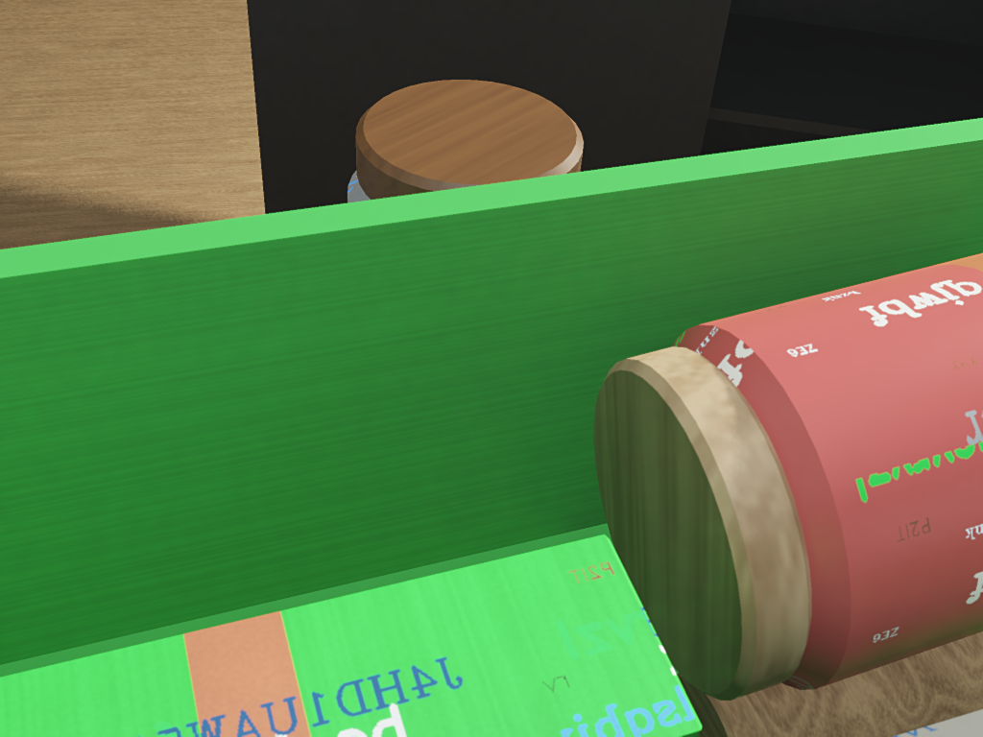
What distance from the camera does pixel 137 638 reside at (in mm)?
293

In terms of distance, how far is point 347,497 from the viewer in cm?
28.9

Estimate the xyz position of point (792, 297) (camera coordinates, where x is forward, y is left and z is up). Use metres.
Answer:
(0.297, -0.080, 0.019)

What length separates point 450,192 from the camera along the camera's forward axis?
0.818 feet

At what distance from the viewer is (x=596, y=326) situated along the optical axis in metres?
0.279

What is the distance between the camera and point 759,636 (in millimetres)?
210

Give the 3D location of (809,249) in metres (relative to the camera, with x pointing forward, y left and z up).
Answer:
(0.287, -0.082, 0.031)

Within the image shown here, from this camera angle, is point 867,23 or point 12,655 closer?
point 12,655

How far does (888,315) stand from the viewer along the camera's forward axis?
0.755 feet

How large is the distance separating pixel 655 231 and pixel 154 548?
0.145 metres

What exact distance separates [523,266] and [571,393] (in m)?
0.047

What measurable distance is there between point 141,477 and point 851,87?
95.1 cm

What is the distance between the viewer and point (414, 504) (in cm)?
29.9

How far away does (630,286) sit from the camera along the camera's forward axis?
0.274 metres

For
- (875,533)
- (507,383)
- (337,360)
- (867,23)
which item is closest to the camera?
(875,533)

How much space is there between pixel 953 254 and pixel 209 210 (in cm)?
187.9

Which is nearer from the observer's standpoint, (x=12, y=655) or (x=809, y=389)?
(x=809, y=389)

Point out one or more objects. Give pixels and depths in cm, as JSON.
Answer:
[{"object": "jar", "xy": [804, 482], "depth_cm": 20.9}]
